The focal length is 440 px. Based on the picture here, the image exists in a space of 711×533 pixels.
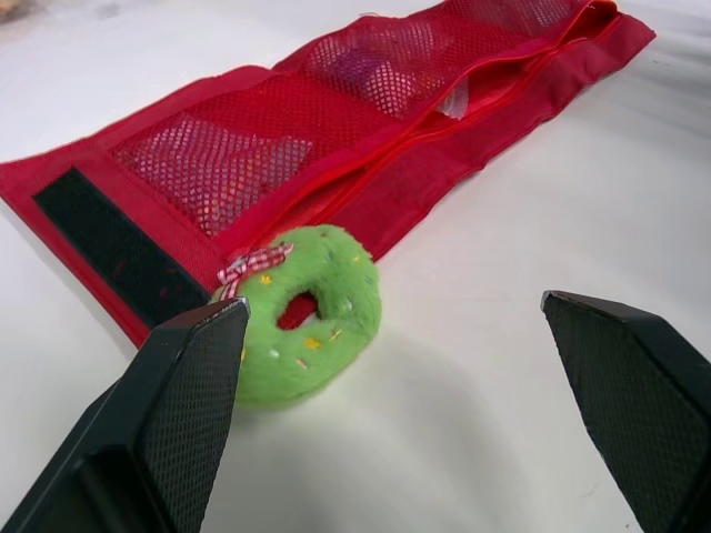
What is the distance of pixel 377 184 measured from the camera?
210mm

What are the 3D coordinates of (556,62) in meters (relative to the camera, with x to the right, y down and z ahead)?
(0.132, -0.140, 0.291)

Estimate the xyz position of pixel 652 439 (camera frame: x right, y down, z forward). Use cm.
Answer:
(4.5, 2.6, 6.6)

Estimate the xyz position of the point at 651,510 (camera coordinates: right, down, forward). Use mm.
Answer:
(45, 37, 67)

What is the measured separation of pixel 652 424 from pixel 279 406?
10.9 centimetres

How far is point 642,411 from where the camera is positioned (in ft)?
0.225

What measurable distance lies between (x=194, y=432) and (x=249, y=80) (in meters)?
0.259

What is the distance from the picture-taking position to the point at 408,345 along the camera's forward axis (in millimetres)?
165

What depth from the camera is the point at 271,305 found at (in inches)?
5.46

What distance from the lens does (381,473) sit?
5.23 inches

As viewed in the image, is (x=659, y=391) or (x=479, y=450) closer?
(x=659, y=391)

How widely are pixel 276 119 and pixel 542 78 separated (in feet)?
0.593

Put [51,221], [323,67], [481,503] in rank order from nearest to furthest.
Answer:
[481,503], [51,221], [323,67]

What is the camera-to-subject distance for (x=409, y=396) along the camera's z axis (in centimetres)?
15.1

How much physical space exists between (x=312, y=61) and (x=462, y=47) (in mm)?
102

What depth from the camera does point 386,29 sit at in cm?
29.9

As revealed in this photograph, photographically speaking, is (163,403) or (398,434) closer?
(163,403)

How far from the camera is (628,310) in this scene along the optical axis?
7.8cm

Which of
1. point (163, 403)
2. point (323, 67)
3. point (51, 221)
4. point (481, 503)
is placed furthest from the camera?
point (323, 67)

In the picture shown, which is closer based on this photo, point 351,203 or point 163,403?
point 163,403

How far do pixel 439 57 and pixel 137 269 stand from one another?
0.226 meters

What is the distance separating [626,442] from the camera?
0.240ft
